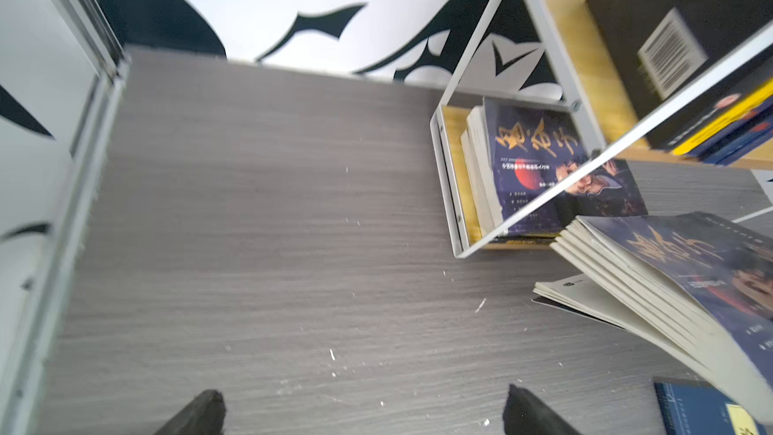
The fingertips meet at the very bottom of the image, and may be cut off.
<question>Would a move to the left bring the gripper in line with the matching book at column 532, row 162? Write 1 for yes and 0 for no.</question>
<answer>0</answer>
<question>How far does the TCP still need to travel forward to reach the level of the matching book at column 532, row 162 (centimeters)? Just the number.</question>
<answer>27.5</answer>
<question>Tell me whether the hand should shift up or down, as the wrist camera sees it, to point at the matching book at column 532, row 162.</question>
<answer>up</answer>
